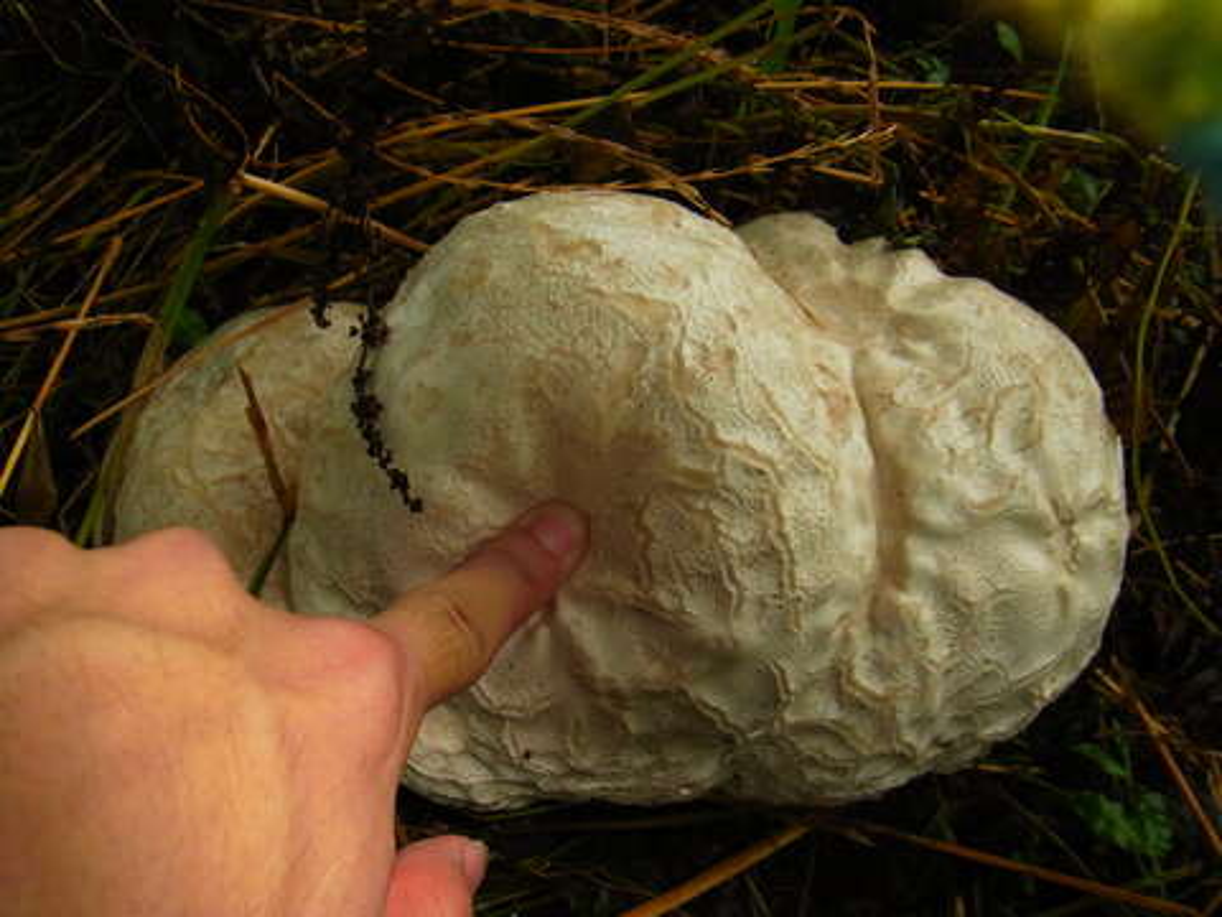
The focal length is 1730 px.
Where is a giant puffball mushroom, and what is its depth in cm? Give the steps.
Pixel: (724, 505)
Edges: (304, 444), (1121, 559)
Apparent size = sqrt((1121 - 304)**2 + (559 - 444)**2) = 825 px
Physical size ~ 25.0 cm
Depth = focal length * physical size / apparent size = 1730 * 25.0 / 825 = 52.4 cm
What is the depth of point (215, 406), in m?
0.592
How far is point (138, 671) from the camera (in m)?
0.348
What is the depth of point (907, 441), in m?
0.521
